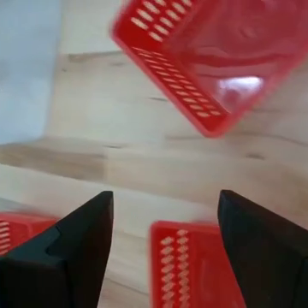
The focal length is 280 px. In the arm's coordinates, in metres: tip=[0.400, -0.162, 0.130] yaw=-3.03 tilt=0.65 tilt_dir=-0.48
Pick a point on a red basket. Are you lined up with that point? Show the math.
Red basket: pixel (228, 53)
Where the gripper would land, going straight down: (242, 174)
Error right in the picture: about -0.011 m
Error up in the picture: about 0.104 m
Picture right, in the arm's axes = (cos(yaw), sin(yaw)) = (cos(-3.03), sin(-3.03)) = (-0.994, -0.111)
Picture up, in the arm's axes = (-sin(yaw), cos(yaw)) = (0.111, -0.994)
Move = error right * picture right + error up * picture up = -0.011 * (-0.994, -0.111) + 0.104 * (0.111, -0.994) = (0.022, -0.102) m
Target = tip + move = (0.400, -0.162) + (0.022, -0.102) = (0.422, -0.264) m
Length of the move = sqrt(0.022^2 + (-0.102)^2) = 0.104 m
Lined up (within 0.02 m)? 0.104 >= 0.02, so no
